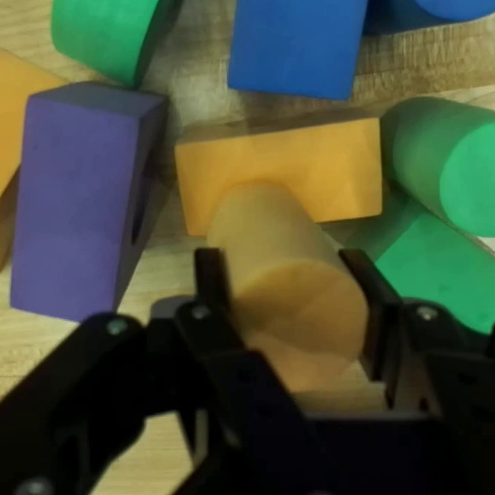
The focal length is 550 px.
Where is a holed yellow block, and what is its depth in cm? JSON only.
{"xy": [314, 156], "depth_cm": 20.1}
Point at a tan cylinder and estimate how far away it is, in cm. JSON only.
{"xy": [300, 310], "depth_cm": 14.1}
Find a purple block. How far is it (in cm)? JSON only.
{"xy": [94, 126], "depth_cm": 16.8}
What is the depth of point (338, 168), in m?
0.20
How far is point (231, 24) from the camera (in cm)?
22.8
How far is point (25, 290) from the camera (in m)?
0.19
